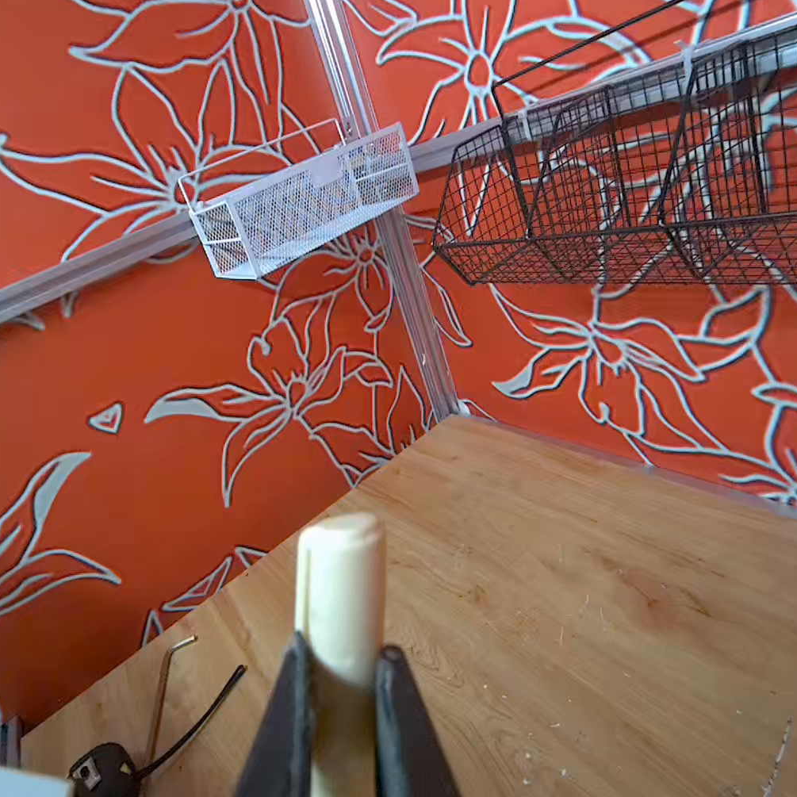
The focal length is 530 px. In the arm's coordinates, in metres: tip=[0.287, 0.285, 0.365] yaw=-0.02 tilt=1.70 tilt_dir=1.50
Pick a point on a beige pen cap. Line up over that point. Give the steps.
Beige pen cap: at (339, 594)
Where the gripper would land: (339, 674)
Gap right in the picture ≈ 0.007 m
Gap up in the picture ≈ -0.005 m (measured parallel to the ground, though from here the point appears above the landing spot)
Picture right, in the arm's axes = (cos(yaw), sin(yaw)) = (cos(-0.02), sin(-0.02)) = (1.000, -0.020)
Picture up, in the arm's axes = (-sin(yaw), cos(yaw)) = (0.020, 1.000)
Move = gap right · picture right + gap up · picture up = 0.007 · (1.000, -0.020) + (-0.005) · (0.020, 1.000) = (0.007, -0.005) m
Target = tip + move = (0.287, 0.285) + (0.007, -0.005) = (0.294, 0.280) m
Distance to move = √(0.007² + (-0.005)²) = 0.009 m
Already lined up (within 0.02 m)? 0.009 < 0.02, so yes
